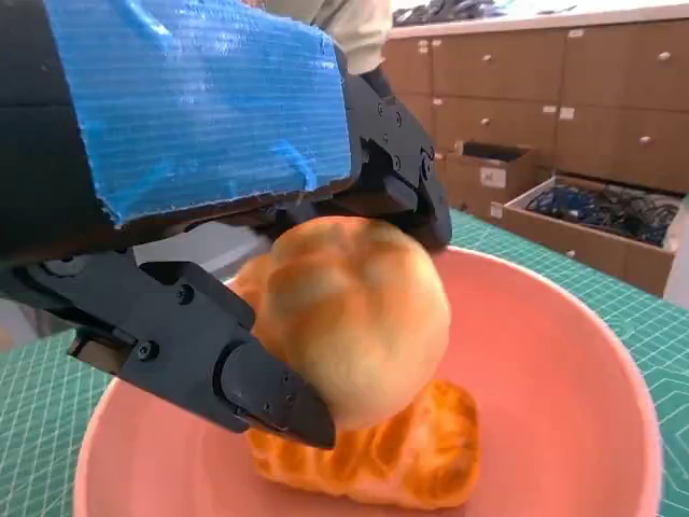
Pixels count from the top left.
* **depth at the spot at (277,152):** 74 millimeters
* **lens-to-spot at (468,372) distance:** 226 millimeters
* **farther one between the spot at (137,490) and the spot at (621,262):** The spot at (621,262)
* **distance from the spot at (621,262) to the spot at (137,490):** 1494 millimeters
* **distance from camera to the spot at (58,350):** 357 millimeters
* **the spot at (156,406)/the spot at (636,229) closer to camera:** The spot at (156,406)
